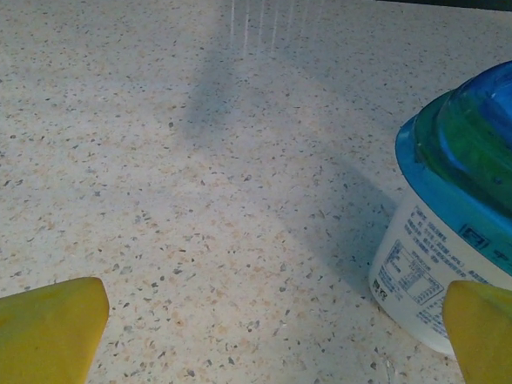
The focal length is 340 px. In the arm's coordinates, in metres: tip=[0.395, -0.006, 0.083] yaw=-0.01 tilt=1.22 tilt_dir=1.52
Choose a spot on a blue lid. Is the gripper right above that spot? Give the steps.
Blue lid: at (474, 200)
Where the gripper would land: (254, 366)
Gap right in the picture ≈ 0.051 m
Gap up in the picture ≈ 0.019 m
Picture right, in the arm's axes = (cos(yaw), sin(yaw)) = (cos(-0.01), sin(-0.01)) = (1.000, -0.010)
Picture up, in the arm's axes = (-sin(yaw), cos(yaw)) = (0.010, 1.000)
Move = gap right * picture right + gap up * picture up = 0.051 * (1.000, -0.010) + 0.019 * (0.010, 1.000) = (0.051, 0.018) m
New position = tip + move = (0.395, -0.006) + (0.051, 0.018) = (0.446, 0.012) m
Distance to move = sqrt(0.051^2 + 0.018^2) = 0.054 m
Lined up (within 0.02 m)? 0.054 >= 0.02, so no
